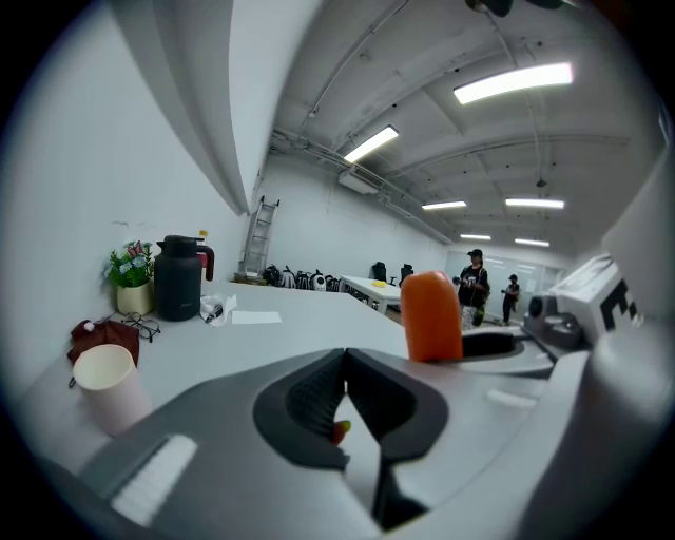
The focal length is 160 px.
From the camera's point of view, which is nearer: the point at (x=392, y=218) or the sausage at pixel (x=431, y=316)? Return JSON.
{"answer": "sausage at pixel (x=431, y=316)"}
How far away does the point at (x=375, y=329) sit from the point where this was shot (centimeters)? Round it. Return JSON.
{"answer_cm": 52}
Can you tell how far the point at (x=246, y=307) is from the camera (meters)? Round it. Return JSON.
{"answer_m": 0.46}
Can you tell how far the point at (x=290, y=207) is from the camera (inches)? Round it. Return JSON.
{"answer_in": 105}
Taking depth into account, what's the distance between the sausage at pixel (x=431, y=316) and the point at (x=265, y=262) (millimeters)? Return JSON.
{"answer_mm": 2784}
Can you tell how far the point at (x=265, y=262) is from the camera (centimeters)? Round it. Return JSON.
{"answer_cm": 255}
